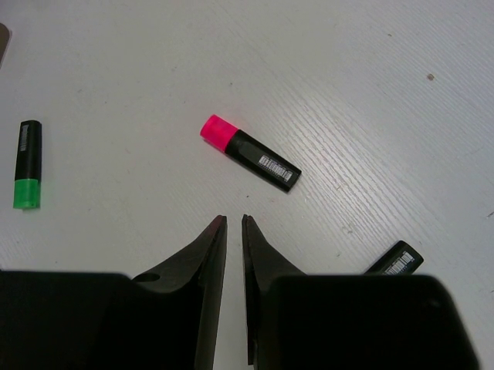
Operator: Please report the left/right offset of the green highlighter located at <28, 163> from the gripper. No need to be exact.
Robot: 10 inches left
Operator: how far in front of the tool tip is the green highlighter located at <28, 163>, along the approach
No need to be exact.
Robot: 6 inches
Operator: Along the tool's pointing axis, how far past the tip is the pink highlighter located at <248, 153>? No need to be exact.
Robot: 5 inches
